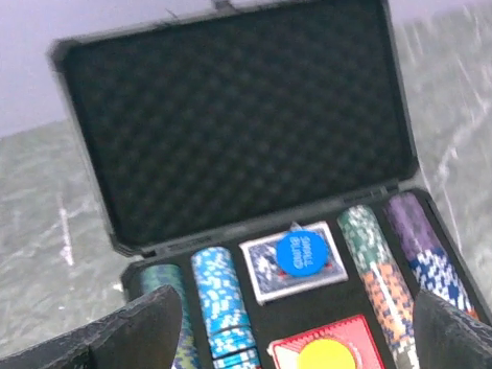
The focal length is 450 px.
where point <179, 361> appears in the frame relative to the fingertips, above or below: below
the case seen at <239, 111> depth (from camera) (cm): 46.8
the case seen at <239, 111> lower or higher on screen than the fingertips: higher
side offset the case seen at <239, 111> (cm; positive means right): -7.5
